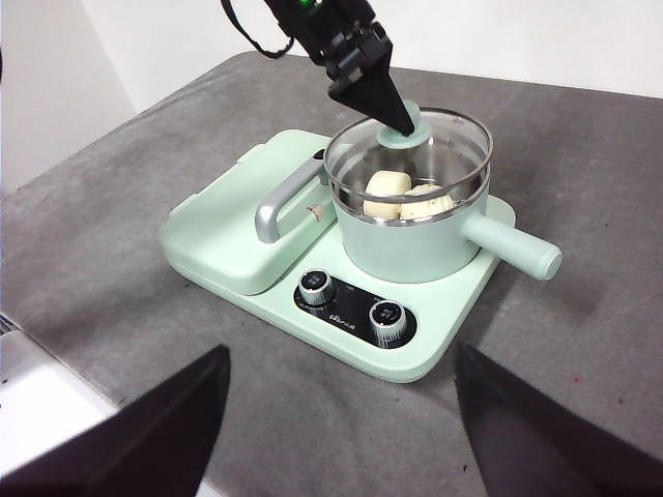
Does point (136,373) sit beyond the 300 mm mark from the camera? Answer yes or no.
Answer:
Yes
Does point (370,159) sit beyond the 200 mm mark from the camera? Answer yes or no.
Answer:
Yes
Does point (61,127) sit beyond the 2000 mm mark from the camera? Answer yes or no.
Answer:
No
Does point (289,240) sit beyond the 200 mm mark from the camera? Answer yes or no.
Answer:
Yes
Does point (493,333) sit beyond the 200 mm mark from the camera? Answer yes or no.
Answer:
Yes
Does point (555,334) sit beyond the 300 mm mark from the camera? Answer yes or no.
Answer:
Yes
